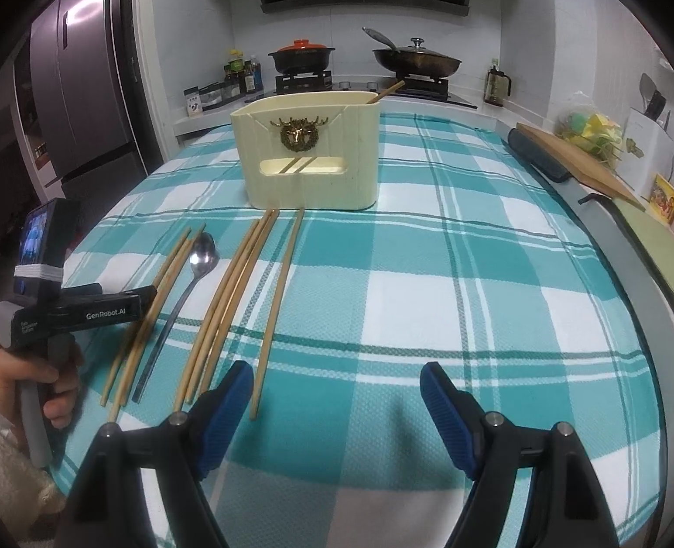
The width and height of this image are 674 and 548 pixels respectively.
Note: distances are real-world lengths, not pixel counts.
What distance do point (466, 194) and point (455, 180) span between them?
4.2cm

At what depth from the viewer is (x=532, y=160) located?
405 mm

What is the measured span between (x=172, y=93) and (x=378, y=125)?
86.1 centimetres

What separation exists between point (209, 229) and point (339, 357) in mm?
225

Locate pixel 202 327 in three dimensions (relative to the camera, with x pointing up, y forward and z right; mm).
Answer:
(-41, 190, -107)

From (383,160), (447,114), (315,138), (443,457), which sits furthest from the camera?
(447,114)

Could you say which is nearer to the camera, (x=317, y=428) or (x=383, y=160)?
(x=317, y=428)

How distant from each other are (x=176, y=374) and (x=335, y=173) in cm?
24.2

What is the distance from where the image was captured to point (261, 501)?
107 millimetres

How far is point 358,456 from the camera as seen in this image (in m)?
0.129

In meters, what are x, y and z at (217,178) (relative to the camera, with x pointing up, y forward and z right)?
(0.162, 0.400, -0.199)

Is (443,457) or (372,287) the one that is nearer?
(443,457)

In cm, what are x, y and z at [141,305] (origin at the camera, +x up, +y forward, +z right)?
(-2.2, 16.8, -15.3)

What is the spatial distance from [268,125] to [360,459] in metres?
0.291

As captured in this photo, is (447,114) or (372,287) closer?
(372,287)

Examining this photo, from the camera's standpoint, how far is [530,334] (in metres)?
0.176

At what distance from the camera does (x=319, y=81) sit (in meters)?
0.791

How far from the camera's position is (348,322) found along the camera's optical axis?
19.8 cm

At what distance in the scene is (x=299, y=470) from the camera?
0.404ft

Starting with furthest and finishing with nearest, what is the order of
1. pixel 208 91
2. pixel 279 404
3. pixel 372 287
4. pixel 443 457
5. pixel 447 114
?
pixel 208 91 > pixel 447 114 > pixel 372 287 > pixel 279 404 > pixel 443 457

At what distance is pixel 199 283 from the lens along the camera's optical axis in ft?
0.761

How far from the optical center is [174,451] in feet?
0.182

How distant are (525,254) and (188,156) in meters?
0.681
